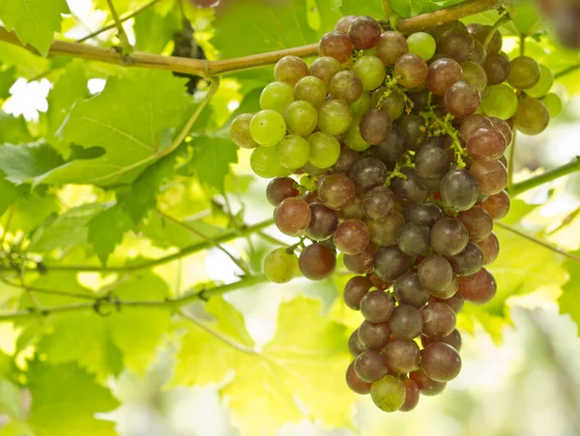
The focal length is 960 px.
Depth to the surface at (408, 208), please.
Around 19.2 inches
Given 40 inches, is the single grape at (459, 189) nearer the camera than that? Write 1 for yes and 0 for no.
1
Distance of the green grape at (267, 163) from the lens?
Around 19.4 inches
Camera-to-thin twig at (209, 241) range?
Around 29.0 inches
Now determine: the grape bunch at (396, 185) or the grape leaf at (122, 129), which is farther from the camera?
The grape leaf
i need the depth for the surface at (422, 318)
Around 18.9 inches
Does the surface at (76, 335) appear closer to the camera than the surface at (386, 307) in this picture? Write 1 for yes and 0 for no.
0
